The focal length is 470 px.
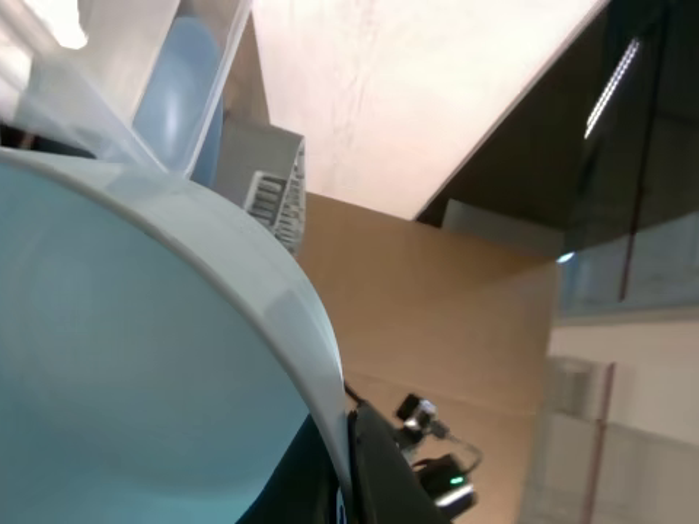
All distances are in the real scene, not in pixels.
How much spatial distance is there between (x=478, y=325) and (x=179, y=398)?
3.734 ft

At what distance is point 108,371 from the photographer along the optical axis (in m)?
0.14

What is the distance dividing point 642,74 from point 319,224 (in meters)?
2.05

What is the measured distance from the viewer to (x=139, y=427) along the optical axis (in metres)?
0.14

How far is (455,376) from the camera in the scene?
1.18m

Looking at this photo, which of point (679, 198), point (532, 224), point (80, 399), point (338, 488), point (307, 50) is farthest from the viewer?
point (679, 198)

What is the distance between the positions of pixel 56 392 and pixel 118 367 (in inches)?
0.82

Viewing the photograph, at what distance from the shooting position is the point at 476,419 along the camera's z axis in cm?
116.9

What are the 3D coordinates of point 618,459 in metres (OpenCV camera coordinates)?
(1.610, 1.184, 2.854)

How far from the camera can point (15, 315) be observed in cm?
12.5

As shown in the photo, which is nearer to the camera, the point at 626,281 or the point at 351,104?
the point at 351,104

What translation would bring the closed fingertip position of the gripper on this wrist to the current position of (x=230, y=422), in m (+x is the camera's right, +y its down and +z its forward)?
(-0.032, 0.015, 0.046)

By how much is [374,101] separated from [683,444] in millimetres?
2664

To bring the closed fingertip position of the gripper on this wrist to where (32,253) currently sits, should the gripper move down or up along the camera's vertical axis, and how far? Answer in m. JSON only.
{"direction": "up", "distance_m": 0.036}

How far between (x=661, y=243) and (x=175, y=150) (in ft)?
9.02

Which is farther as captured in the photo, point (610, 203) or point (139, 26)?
point (610, 203)

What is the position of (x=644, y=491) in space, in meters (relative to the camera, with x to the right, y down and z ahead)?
(1.678, 1.307, 2.709)

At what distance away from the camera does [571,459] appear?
128.04 inches

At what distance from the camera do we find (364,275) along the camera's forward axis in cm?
120.3

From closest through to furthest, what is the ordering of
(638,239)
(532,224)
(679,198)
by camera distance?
1. (532,224)
2. (679,198)
3. (638,239)

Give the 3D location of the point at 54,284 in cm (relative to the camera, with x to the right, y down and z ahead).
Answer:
(-7.9, 0.6, 12.4)

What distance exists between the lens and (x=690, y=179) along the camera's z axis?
7.311 ft

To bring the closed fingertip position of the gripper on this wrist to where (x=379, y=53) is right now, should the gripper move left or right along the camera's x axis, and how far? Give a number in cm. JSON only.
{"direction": "right", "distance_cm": 4.1}

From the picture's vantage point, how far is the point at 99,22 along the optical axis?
0.725ft

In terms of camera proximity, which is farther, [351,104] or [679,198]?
[679,198]

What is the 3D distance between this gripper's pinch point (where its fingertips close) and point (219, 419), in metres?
0.06

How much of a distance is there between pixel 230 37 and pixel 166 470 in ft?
0.66
